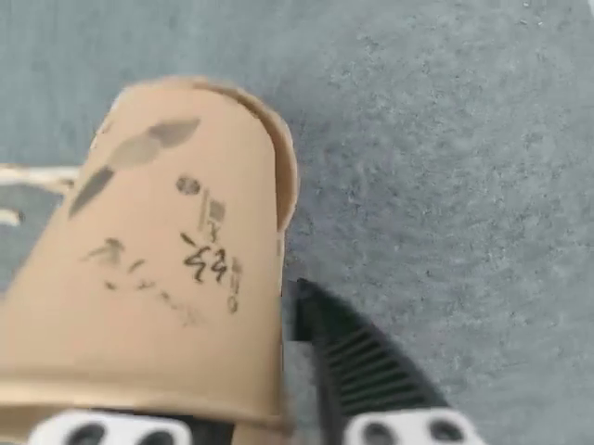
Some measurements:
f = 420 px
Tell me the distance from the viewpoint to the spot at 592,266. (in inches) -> About 11.4 inches
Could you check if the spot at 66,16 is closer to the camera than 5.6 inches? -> No
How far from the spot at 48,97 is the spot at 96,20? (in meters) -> About 0.071 meters
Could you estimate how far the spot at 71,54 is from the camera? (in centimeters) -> About 33.0 centimeters
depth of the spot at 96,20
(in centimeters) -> About 33.1 centimeters
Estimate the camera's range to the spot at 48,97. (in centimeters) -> About 32.8 centimeters
